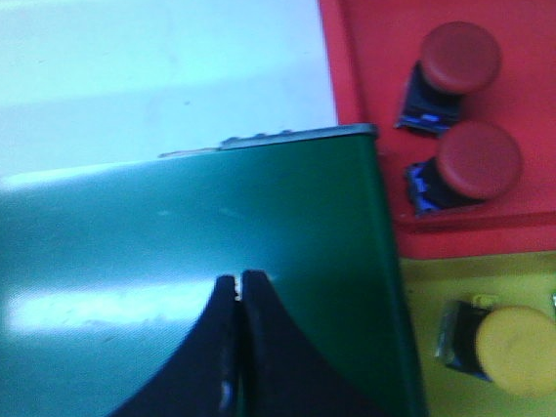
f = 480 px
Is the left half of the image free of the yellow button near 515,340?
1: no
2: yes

2

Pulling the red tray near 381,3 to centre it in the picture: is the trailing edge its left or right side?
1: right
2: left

1

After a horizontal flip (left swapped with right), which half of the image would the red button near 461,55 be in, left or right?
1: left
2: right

1

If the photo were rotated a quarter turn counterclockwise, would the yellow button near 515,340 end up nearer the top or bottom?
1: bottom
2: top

2

